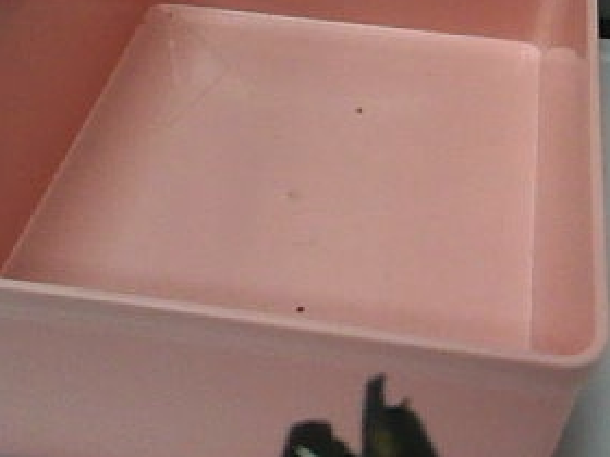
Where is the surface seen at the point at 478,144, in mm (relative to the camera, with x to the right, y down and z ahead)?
(84, -40, 514)

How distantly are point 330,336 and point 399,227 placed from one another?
18.0cm

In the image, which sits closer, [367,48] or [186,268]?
[186,268]

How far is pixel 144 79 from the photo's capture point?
54.8 cm

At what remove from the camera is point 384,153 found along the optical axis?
508mm

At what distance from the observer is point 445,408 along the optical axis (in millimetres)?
313

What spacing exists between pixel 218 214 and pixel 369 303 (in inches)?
3.28

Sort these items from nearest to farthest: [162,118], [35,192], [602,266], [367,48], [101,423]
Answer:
1. [602,266]
2. [101,423]
3. [35,192]
4. [162,118]
5. [367,48]

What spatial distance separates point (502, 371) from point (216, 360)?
83 millimetres

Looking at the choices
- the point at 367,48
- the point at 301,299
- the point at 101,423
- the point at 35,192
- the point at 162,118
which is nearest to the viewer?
the point at 101,423

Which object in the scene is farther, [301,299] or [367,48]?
[367,48]

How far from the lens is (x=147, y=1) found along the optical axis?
1.936 ft

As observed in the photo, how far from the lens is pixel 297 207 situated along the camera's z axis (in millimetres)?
479

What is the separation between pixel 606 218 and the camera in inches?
18.90

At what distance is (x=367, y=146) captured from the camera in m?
0.512

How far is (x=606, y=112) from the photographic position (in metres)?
0.538

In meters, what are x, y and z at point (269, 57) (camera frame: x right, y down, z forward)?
(-0.019, -0.090, 0.565)

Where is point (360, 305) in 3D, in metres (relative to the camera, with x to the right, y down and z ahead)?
(0.023, 0.032, 0.437)

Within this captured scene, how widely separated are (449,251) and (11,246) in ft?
0.609

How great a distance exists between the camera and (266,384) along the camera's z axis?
0.320m

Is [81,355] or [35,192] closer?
[81,355]

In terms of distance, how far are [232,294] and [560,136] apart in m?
0.150

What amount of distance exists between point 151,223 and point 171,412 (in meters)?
0.144
